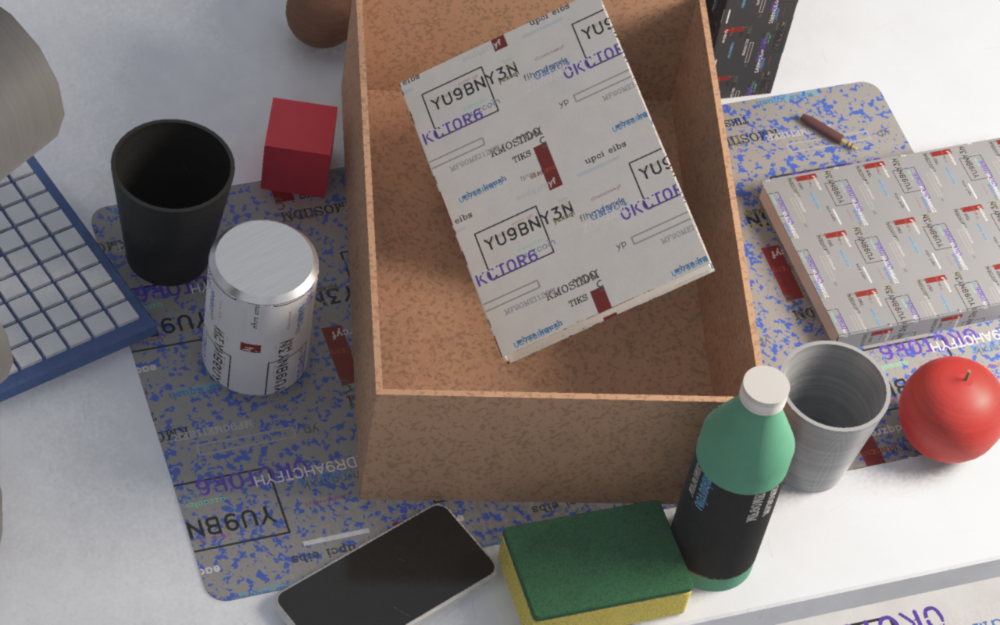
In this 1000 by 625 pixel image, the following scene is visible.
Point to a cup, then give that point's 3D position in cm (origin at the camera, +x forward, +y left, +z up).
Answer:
(834, 401), at (196.4, -23.4, -6.3)

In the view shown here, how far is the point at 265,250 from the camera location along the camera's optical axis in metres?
1.890

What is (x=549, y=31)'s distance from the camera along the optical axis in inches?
77.22

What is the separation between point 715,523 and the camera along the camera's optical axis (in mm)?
1839

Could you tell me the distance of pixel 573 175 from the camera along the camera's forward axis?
191.9cm

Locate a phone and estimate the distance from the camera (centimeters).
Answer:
(393,576), 186.3 centimeters

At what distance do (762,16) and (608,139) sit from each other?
257 millimetres

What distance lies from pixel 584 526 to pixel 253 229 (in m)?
0.301

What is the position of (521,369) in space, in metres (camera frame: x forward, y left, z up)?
(1.991, -0.015, -0.040)

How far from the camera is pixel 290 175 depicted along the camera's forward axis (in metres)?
2.053

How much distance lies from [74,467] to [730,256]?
1.555 feet

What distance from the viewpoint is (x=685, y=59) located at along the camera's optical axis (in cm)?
212.2

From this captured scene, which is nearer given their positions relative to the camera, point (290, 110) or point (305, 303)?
point (305, 303)

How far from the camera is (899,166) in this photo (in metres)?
2.138

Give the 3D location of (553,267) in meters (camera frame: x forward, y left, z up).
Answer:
(1.901, -0.036, 0.030)

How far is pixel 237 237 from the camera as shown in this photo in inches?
74.54

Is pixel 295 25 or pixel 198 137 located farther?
pixel 295 25

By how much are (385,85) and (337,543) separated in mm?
415

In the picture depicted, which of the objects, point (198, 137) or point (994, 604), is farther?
point (994, 604)
